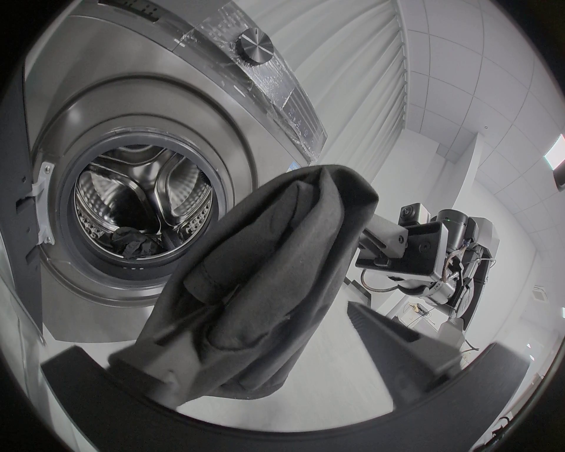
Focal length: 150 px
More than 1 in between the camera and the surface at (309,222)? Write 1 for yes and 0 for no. 1
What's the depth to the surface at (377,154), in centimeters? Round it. 185 cm.
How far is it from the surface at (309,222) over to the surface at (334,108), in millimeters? 1164 mm.
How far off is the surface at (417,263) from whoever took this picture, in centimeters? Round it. 10 cm.
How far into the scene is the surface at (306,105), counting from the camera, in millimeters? 271 mm.
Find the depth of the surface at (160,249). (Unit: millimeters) 408 mm.
